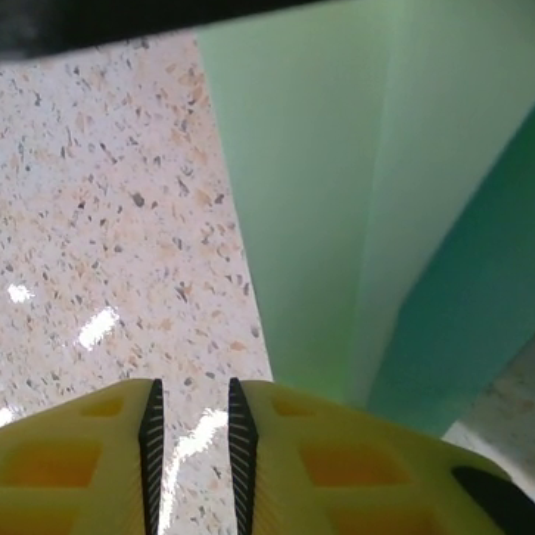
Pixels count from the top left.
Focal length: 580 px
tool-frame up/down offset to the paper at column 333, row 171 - up: 31 mm
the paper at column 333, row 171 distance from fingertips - 46 mm
